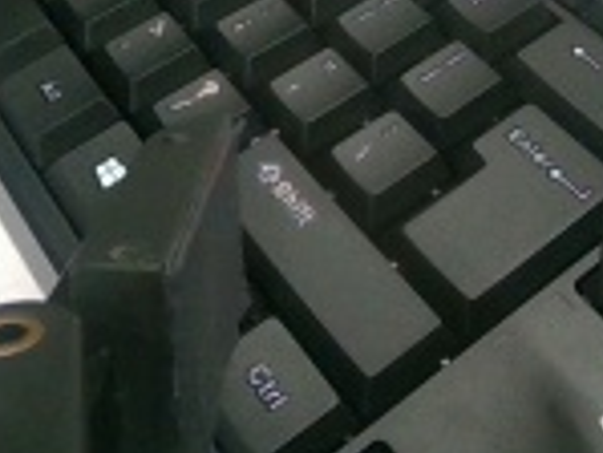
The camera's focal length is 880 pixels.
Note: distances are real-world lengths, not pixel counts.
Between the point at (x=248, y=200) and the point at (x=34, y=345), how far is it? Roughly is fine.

0.08 metres

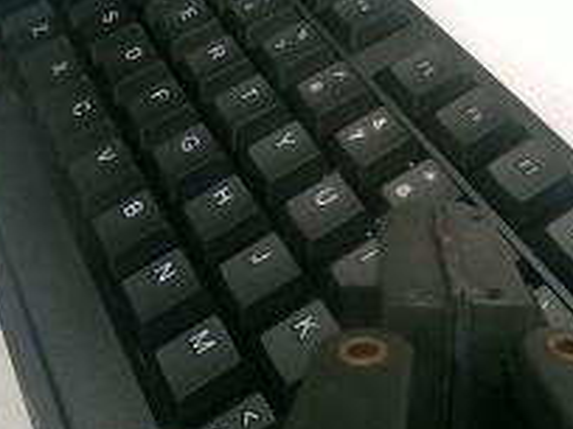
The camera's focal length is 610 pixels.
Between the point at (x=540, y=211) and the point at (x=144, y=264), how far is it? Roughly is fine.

0.09 metres

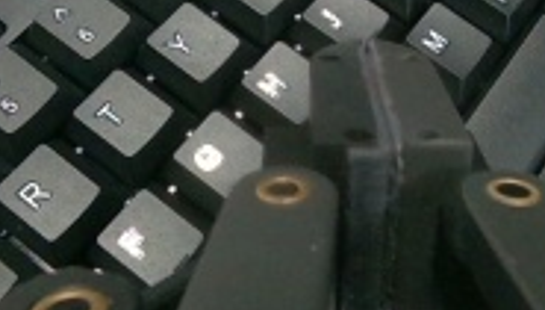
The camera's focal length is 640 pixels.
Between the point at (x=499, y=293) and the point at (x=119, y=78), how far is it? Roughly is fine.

0.08 metres

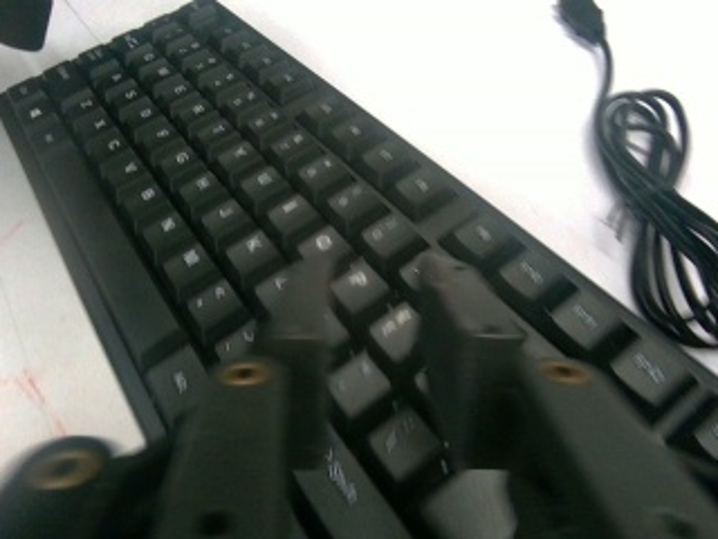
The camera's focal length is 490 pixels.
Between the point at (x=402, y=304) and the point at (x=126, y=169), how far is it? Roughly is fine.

0.12 metres

